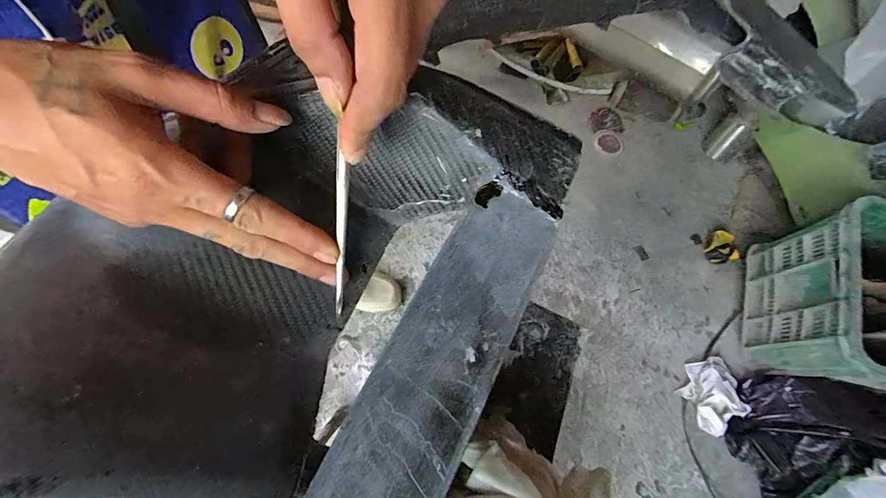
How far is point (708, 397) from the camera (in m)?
0.928
